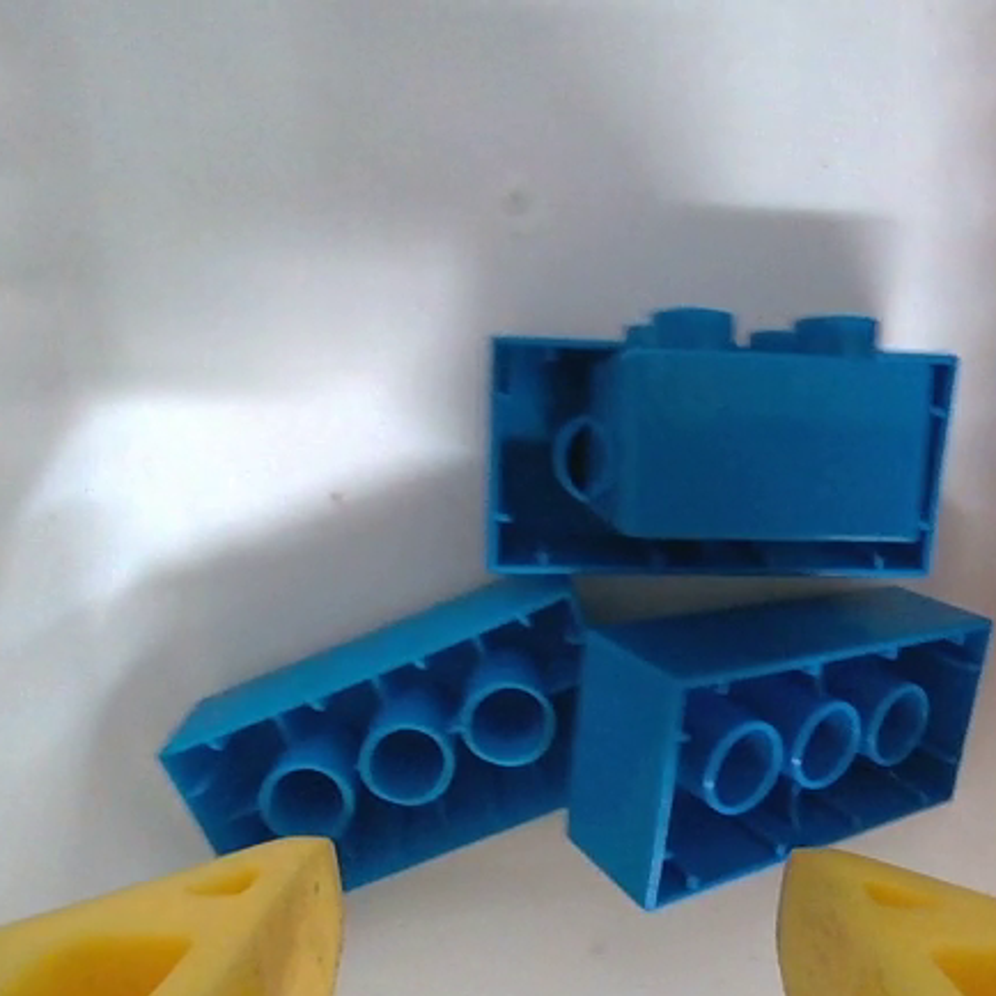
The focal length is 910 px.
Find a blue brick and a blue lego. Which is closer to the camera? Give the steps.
Blue brick: at (671, 448), depth ≈ 9.1 cm
Blue lego: at (758, 733), depth ≈ 11.4 cm
Compare the depths: 9.1 < 11.4
Closer to the camera: blue brick
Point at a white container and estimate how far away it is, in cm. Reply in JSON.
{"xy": [182, 269], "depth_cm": 13.2}
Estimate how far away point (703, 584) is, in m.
0.146
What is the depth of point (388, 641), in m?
0.137
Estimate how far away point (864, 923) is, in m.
0.073
